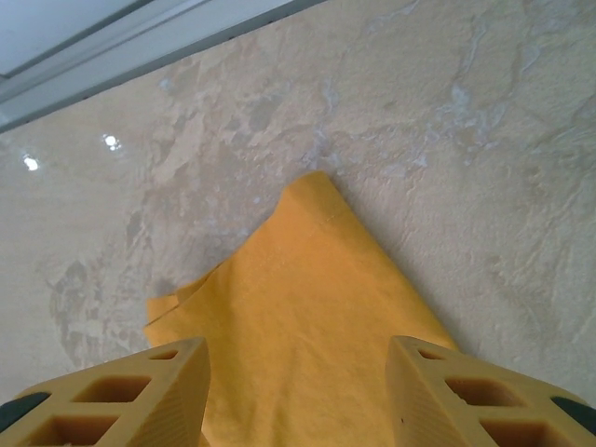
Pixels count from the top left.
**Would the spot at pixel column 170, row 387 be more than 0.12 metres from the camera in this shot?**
no

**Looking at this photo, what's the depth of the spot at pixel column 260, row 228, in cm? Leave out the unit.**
18.1

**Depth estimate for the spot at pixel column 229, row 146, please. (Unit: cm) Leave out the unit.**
19.5

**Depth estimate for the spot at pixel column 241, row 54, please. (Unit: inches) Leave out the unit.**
7.5

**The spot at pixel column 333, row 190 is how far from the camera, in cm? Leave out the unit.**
16.2

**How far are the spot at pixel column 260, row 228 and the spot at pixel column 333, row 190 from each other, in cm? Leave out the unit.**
4.3

